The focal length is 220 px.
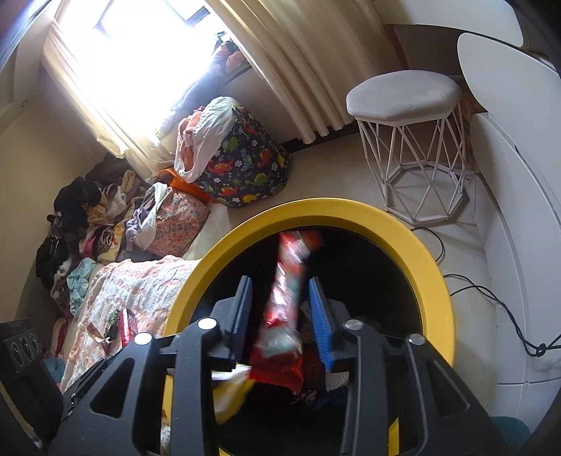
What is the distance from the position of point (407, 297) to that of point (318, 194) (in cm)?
94.9

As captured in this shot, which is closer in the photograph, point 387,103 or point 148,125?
point 387,103

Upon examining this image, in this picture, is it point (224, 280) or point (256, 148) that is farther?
point (256, 148)

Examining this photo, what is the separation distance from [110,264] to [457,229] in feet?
4.348

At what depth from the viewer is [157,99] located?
1433 mm

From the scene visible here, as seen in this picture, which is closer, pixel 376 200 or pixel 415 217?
pixel 415 217

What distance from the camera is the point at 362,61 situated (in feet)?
2.303

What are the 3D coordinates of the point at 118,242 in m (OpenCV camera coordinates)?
(-1.299, 0.097, 1.389)

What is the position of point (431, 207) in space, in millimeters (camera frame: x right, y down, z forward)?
(561, -82, 645)

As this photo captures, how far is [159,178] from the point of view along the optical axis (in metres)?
1.475

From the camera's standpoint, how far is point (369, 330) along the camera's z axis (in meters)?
0.072

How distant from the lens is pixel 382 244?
6.04 inches

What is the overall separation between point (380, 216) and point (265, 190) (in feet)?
3.491

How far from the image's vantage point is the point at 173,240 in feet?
4.392

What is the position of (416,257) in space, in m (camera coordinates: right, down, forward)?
(0.090, 0.018, 0.120)

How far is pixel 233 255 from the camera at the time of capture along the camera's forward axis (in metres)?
0.249

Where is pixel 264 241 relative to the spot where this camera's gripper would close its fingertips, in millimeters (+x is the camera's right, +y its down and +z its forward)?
(-18, -24, 113)

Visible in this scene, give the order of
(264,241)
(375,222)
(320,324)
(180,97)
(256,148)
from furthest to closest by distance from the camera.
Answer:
1. (180,97)
2. (256,148)
3. (264,241)
4. (375,222)
5. (320,324)

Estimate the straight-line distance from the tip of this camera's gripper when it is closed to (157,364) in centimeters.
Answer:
8.5

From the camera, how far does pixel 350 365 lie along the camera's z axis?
0.210 feet

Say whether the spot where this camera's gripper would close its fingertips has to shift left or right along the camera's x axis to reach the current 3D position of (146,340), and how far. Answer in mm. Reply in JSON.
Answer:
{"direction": "left", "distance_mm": 52}

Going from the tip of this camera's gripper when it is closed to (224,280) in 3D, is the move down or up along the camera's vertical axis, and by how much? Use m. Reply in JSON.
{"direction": "down", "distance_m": 0.024}

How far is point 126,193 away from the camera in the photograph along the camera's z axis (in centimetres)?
147.6

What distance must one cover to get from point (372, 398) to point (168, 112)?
1.885 metres

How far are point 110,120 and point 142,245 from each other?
1052 mm

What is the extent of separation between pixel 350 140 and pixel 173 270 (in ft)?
3.826

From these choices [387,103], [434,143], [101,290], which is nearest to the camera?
[387,103]
